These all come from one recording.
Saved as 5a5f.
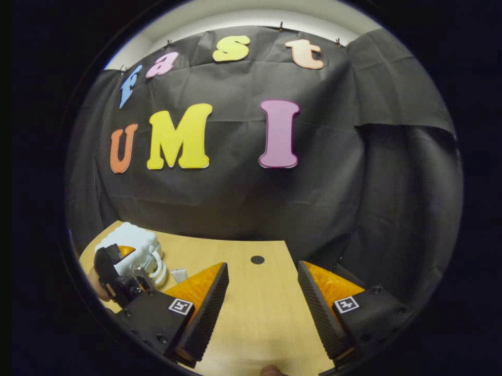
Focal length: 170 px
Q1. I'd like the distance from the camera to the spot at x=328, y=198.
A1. Approximately 72.1cm.

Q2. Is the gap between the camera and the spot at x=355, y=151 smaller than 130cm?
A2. Yep

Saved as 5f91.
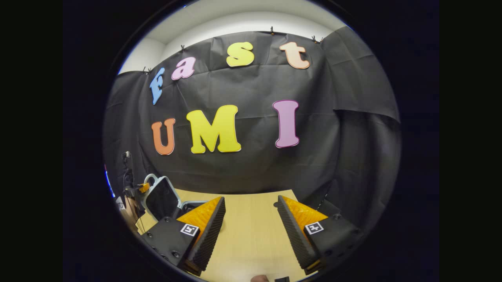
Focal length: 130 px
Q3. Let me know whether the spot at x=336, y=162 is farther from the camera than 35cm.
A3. Yep

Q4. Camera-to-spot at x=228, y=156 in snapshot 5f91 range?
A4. It's about 75.8cm away.

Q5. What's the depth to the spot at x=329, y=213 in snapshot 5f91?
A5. Its depth is about 82.2cm.

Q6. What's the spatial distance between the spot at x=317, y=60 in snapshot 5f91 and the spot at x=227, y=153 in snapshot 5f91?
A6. Straight line: 103.5cm.

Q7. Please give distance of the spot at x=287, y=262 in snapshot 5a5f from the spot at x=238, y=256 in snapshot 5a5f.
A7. I get 20.2cm.

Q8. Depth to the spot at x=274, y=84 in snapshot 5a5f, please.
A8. Estimated at 59.5cm.

